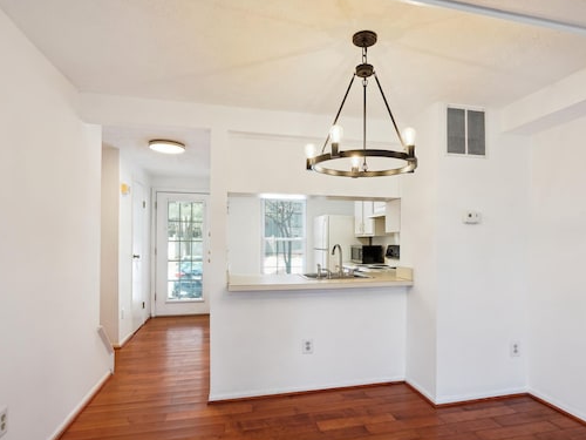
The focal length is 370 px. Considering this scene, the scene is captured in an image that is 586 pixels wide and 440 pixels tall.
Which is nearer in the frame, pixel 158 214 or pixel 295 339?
pixel 295 339

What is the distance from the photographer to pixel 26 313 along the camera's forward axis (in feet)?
7.13

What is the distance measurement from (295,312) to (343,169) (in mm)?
1412

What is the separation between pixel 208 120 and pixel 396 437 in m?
2.70

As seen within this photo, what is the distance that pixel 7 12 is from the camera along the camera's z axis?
1.95 m

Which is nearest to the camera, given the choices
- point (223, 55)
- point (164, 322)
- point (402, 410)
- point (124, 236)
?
point (223, 55)

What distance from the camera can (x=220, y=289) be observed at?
120 inches

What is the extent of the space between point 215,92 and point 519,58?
2.04 metres

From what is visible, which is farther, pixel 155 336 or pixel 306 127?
pixel 155 336

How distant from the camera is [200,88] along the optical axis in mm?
2777

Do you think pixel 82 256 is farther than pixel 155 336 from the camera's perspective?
No

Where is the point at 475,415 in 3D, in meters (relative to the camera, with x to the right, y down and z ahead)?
(1.36, 1.46, 2.63)

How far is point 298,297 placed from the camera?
318cm

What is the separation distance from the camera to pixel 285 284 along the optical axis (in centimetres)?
306

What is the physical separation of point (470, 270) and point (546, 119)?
127 cm

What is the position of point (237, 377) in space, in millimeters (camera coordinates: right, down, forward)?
(-445, 1282, 3056)

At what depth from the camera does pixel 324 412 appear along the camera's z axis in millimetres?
2755

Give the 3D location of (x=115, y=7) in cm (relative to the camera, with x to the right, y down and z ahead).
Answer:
(-82, -99, 187)

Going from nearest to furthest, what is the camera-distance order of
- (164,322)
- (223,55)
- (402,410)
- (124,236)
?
(223,55) < (402,410) < (124,236) < (164,322)

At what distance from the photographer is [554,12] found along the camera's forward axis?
132cm

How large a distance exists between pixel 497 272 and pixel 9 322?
327 centimetres

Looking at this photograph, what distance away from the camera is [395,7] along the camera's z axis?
1730 mm

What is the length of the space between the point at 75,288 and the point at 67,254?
30 centimetres
